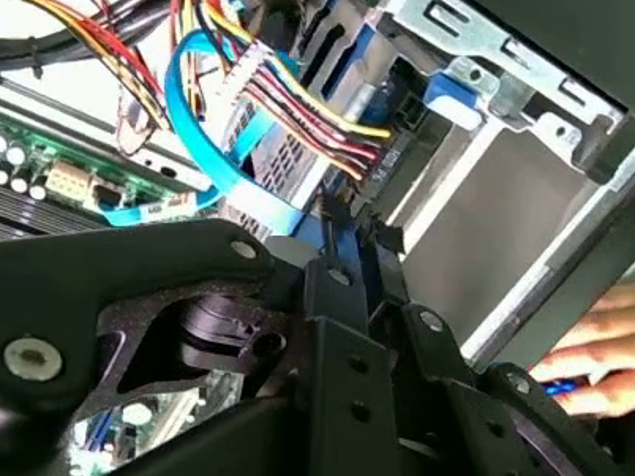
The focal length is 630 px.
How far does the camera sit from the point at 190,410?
41.8cm

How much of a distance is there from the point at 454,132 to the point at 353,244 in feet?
0.24

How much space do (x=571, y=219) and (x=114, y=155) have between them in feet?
0.76

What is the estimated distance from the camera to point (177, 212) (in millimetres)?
292

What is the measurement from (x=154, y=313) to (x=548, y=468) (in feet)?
0.24

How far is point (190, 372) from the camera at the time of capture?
0.11m

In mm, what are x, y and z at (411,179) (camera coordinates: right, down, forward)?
(30, -18, 203)

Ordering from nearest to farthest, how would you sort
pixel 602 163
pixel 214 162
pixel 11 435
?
pixel 11 435
pixel 214 162
pixel 602 163

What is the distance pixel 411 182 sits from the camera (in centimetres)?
20.5

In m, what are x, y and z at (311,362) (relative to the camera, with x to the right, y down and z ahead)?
(-0.001, 0.018, 0.089)

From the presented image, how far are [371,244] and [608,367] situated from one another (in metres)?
0.36

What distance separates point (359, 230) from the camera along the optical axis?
0.513 feet

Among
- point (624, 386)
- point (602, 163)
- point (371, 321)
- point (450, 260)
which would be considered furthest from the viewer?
point (624, 386)

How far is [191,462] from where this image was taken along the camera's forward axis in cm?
7.1

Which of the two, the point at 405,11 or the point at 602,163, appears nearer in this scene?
the point at 405,11

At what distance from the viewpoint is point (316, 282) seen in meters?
0.12

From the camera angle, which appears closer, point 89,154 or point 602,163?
point 602,163

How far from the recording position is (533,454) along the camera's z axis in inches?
4.30

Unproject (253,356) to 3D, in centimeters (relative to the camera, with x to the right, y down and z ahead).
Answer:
(-1.2, 2.2, 11.3)

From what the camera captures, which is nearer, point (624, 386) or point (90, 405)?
point (90, 405)

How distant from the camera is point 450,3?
16.1cm

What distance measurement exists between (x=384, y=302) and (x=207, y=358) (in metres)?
0.04

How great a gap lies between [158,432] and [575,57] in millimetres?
362
